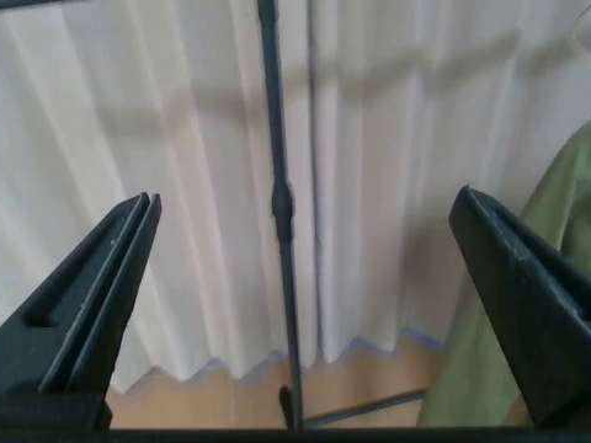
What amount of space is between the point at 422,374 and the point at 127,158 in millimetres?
1020

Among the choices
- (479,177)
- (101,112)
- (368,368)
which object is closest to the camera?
(101,112)

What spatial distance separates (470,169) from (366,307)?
0.483m

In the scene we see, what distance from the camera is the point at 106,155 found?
2.367 ft

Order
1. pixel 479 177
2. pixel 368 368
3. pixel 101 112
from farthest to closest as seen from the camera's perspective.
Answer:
1. pixel 368 368
2. pixel 479 177
3. pixel 101 112

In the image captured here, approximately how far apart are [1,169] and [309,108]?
0.581 metres

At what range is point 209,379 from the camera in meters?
1.207

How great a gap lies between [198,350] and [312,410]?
0.370 m

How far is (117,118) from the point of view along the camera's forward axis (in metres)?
0.696

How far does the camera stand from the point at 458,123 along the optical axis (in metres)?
0.853

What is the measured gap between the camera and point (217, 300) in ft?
3.364

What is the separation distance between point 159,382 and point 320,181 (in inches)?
32.85

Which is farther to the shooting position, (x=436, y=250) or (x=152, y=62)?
(x=436, y=250)

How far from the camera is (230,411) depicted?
1.129 meters

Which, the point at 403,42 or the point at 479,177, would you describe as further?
the point at 479,177

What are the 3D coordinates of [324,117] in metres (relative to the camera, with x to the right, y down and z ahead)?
(0.054, -0.196, 0.752)

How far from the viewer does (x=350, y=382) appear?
1184mm

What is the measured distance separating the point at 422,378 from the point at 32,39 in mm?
1249

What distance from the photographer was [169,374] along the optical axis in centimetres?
119.1

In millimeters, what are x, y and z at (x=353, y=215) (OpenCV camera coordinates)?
(140, -14, 964)

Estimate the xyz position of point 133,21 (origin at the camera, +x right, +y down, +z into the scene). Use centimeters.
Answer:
(-26.6, -32.9, 63.6)

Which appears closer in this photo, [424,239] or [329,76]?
[329,76]

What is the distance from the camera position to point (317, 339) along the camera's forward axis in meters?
1.166
